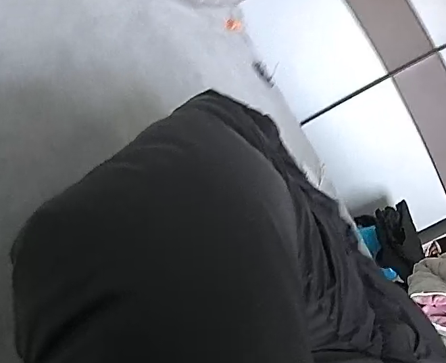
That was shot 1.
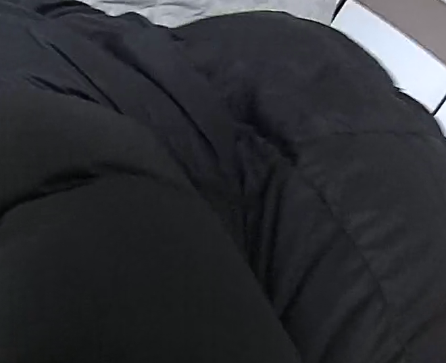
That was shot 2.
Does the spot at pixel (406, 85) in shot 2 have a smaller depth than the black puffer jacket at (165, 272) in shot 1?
no
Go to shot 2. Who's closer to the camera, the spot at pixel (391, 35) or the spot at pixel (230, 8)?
spot at pixel (230, 8)
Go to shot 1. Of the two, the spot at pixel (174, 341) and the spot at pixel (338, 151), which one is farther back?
spot at pixel (338, 151)
